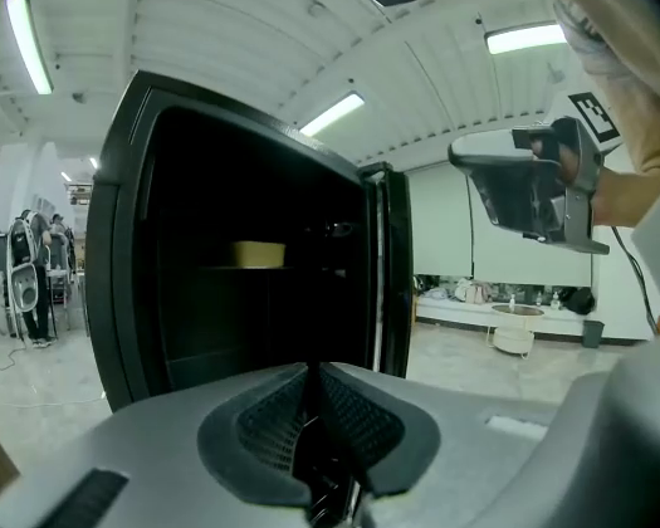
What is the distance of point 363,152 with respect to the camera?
3.203 meters

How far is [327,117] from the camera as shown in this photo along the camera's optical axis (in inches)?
71.52

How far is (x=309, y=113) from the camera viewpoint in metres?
2.107

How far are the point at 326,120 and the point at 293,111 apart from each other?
560 mm

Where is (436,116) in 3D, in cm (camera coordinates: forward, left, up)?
(209.4, -153.5, 210.1)

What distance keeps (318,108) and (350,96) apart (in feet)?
2.295

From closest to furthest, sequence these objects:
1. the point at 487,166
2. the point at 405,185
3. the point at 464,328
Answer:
the point at 487,166, the point at 405,185, the point at 464,328

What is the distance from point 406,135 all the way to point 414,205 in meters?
1.219

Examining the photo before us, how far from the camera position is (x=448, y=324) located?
2629 mm

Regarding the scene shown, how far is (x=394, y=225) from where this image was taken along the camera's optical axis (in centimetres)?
32.1

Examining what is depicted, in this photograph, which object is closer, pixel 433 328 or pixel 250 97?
pixel 250 97

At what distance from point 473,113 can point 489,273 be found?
2369mm

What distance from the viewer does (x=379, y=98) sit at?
1.869 m

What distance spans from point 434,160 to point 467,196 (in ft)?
2.648

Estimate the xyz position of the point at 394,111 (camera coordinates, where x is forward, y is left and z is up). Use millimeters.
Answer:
(2088, -878, 2063)

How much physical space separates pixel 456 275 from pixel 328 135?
3.040 meters

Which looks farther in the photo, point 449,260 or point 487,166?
point 449,260

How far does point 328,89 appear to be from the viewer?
5.601ft

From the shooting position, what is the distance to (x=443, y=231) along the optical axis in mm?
2905

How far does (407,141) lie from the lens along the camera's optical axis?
2807 mm

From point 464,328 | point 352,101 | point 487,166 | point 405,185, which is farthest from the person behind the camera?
point 464,328

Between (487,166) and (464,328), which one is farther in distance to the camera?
(464,328)

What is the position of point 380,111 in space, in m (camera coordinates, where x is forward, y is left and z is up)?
(2.108, -0.689, 2.057)
